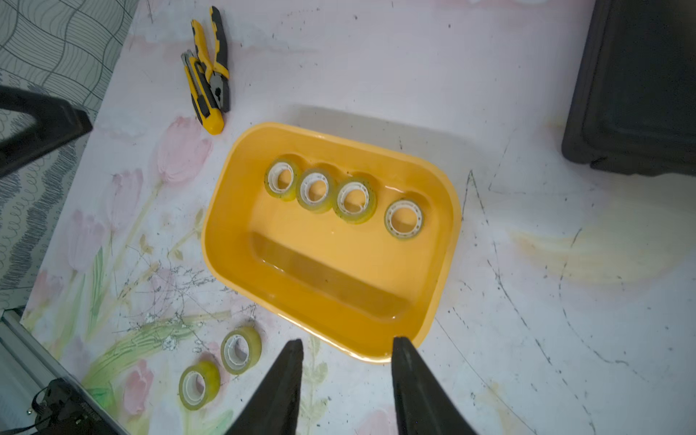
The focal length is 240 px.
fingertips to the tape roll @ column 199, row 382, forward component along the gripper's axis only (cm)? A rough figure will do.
13
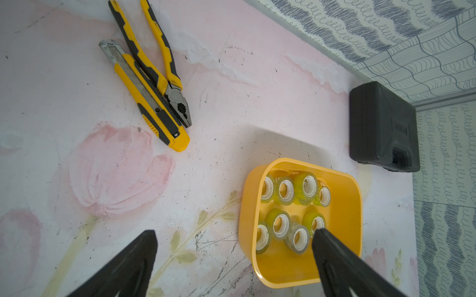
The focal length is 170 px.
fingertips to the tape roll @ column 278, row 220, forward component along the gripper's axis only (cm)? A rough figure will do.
15
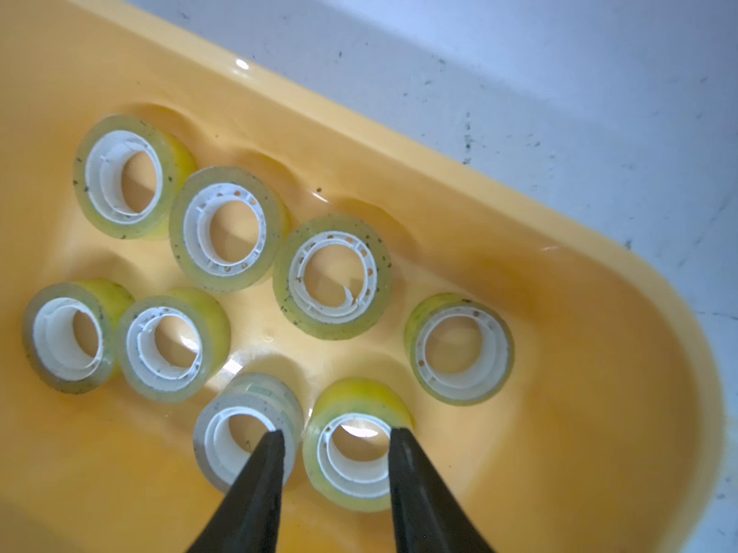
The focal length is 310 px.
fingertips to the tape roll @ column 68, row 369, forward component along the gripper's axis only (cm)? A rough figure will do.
5
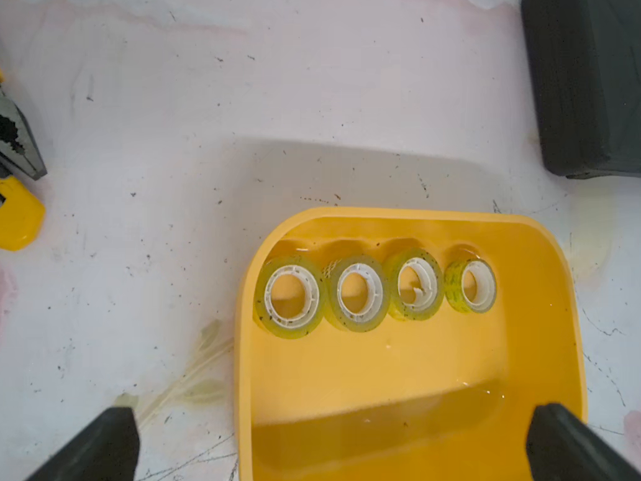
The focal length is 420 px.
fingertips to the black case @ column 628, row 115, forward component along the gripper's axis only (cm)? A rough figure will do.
31
